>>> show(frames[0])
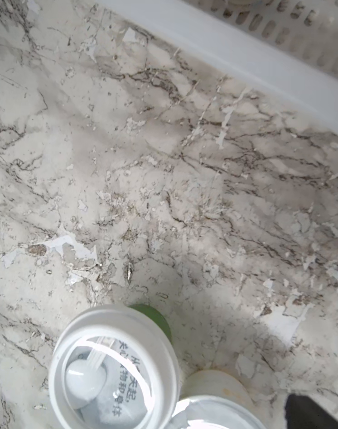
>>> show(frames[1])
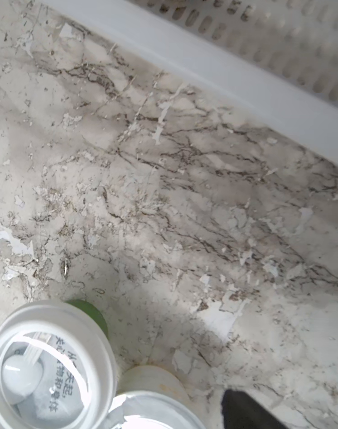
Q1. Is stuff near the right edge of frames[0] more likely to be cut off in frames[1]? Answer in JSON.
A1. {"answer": "no"}

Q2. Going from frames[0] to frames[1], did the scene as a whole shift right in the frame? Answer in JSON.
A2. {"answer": "no"}

